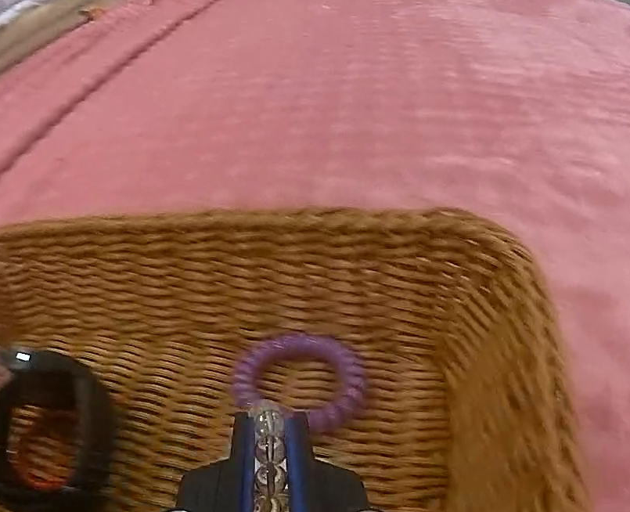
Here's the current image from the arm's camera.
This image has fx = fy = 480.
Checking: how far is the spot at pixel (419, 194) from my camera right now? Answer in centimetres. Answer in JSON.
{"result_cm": 30.2}
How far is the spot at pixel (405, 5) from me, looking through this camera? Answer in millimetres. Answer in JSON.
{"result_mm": 761}
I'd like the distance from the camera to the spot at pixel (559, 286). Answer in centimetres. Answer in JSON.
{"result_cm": 23.5}
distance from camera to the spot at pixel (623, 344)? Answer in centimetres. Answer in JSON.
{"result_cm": 20.2}
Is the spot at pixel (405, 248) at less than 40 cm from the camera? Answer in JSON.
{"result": true}
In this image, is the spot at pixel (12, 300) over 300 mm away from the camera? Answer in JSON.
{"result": false}
